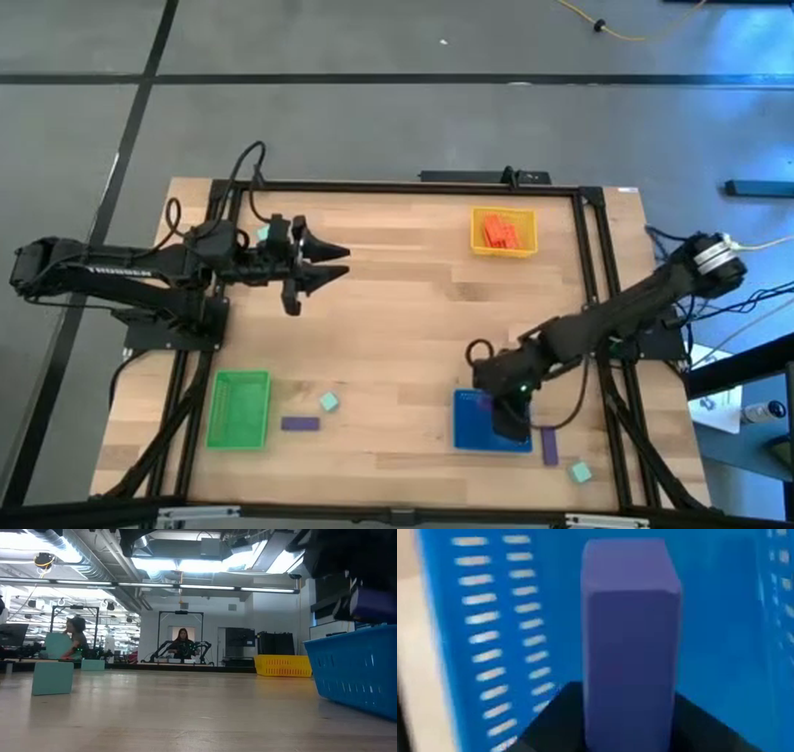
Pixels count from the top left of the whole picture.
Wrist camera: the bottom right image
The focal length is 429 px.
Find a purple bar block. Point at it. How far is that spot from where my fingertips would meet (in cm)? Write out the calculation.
Where the fingertips would meet: at (620, 696), depth ≈ 10.9 cm
Purple bar block: at (628, 640), depth ≈ 6.4 cm
Ahead = object depth − fingertip depth = 6.4 − 10.9 = -4.5 cm
Right of the fingertips ≈ -0.3 cm
Down from the fingertips ≈ -1.6 cm
Distance = √(ahead² + right² + down²) = √((-4.5)² + (-0.3)² + (-1.6)²) = 4.8 cm
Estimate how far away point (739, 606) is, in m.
0.15
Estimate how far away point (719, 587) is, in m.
0.15
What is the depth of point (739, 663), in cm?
15.5
